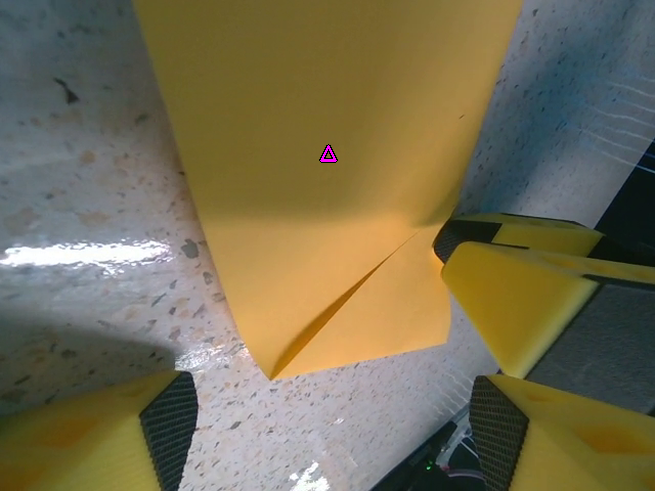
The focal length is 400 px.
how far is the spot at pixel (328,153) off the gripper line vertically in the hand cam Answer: Up: 0.051 metres.
